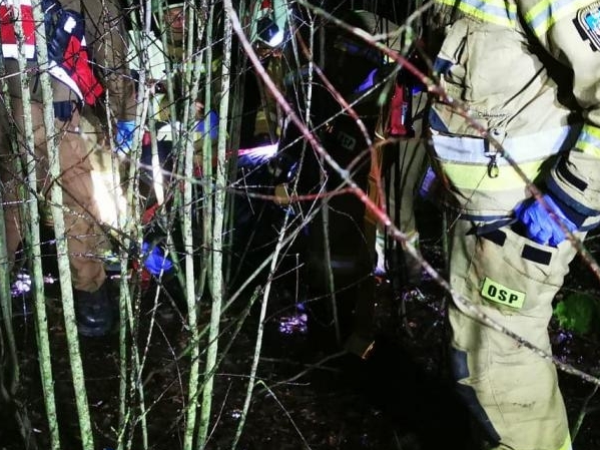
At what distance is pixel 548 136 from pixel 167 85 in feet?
4.03

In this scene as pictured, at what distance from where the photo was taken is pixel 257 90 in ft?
18.3

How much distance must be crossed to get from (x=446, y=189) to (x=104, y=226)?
1203 millimetres

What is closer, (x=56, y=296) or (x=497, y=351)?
(x=497, y=351)

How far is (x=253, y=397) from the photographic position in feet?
12.8

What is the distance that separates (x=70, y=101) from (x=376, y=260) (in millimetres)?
1842

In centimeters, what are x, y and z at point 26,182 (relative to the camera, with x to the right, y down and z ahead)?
(-69, -11, 206)

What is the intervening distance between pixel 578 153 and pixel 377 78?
1177mm

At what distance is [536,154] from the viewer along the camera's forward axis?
2625 millimetres

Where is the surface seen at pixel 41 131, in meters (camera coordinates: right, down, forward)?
(-1.53, -0.56, 4.80)

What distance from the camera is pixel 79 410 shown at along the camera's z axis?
2378 mm

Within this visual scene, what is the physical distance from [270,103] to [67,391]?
199 centimetres

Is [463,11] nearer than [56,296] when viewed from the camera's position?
Yes

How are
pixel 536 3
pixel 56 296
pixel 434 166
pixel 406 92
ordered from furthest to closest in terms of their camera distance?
pixel 56 296 > pixel 406 92 > pixel 434 166 > pixel 536 3

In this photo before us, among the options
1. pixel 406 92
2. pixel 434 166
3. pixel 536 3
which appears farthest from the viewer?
pixel 406 92

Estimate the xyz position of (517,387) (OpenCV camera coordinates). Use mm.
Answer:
(720, 531, 2730)

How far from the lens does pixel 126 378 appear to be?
7.97ft

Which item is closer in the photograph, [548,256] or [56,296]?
[548,256]

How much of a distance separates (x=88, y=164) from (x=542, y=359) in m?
2.99

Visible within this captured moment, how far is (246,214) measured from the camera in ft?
18.5

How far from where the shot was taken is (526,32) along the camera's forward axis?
2498 millimetres

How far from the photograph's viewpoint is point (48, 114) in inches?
84.1

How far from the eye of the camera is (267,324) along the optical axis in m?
4.55
